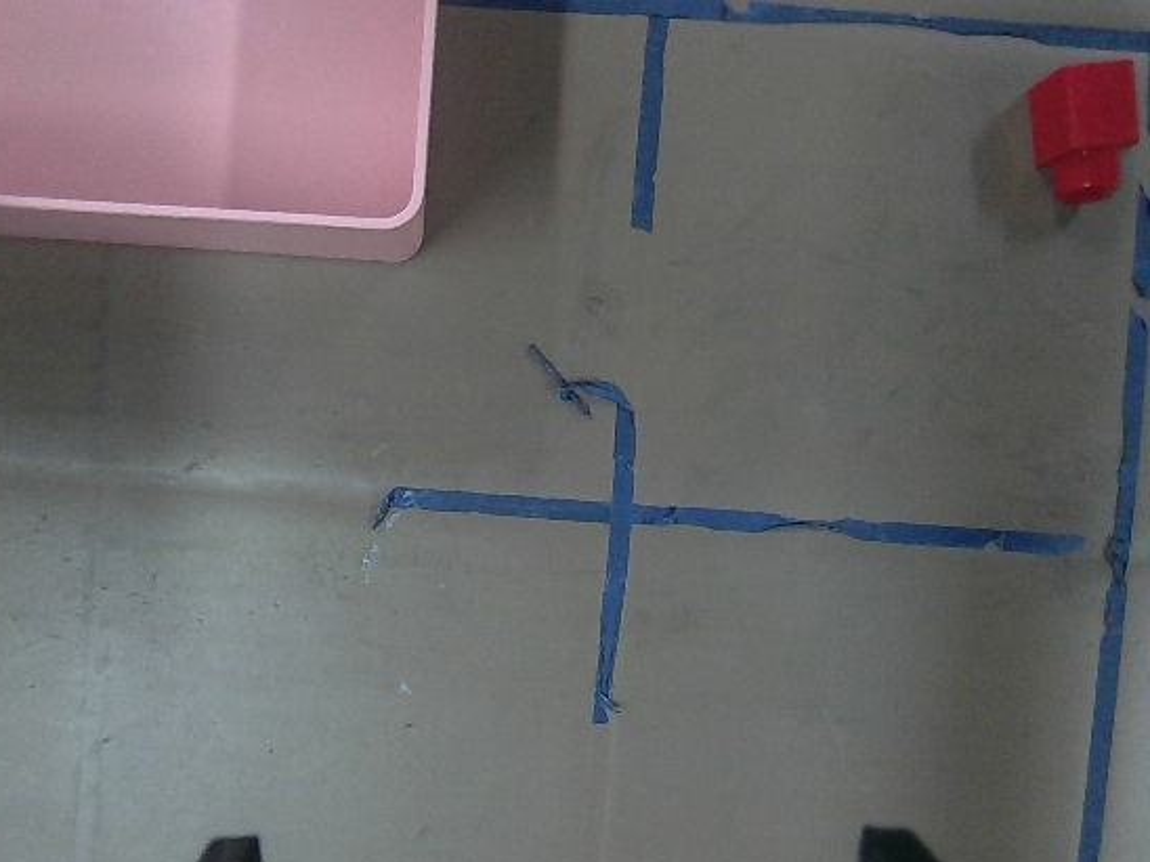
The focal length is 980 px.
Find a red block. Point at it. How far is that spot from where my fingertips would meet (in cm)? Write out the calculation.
Where the fingertips would meet: at (554, 854), depth ≈ 16.0 cm
Red block: at (1085, 126), depth ≈ 42.8 cm
Forward = object depth - fingertip depth = 42.8 - 16.0 = 26.8 cm
Right of the fingertips ≈ 25.5 cm
Down from the fingertips ≈ -22.4 cm
Straight-line distance = √(forward² + right² + down²) = √(26.8² + 25.5² + (-22.4)²) = 43.2 cm
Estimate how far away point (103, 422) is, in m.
0.47
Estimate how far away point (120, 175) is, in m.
0.47
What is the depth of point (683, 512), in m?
0.47
